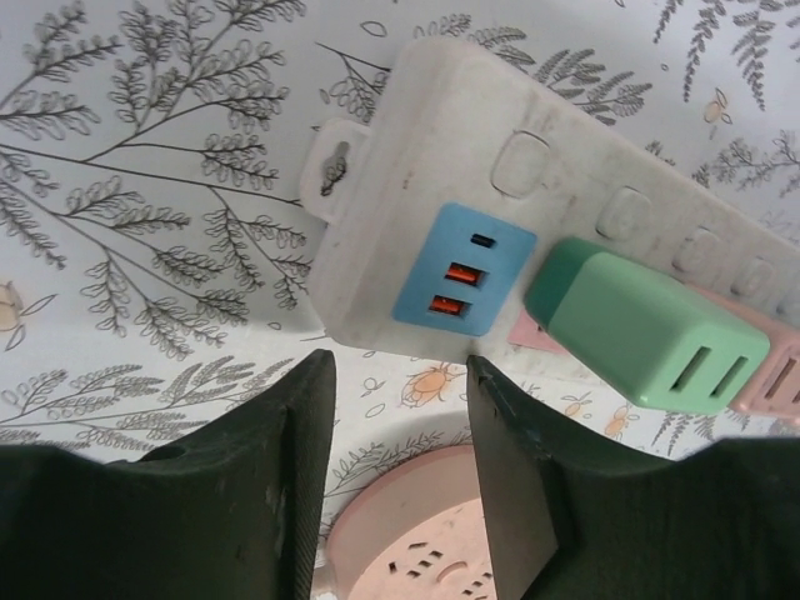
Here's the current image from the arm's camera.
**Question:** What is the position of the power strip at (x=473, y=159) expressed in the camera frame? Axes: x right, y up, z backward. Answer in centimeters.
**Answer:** 1.8, 3.2, -11.1

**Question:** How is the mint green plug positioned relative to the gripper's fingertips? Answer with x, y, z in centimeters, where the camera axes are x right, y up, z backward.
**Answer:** 5.6, 0.9, 4.5

